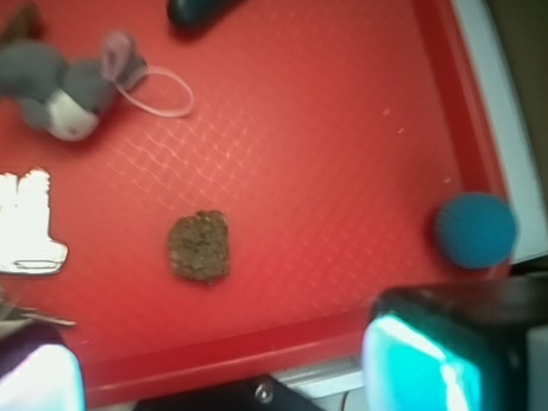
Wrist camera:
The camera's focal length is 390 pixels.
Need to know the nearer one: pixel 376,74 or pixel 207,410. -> pixel 207,410
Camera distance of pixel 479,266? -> 0.215 meters
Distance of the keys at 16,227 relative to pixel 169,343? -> 0.101 meters
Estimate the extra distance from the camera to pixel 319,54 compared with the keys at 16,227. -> 0.046 meters
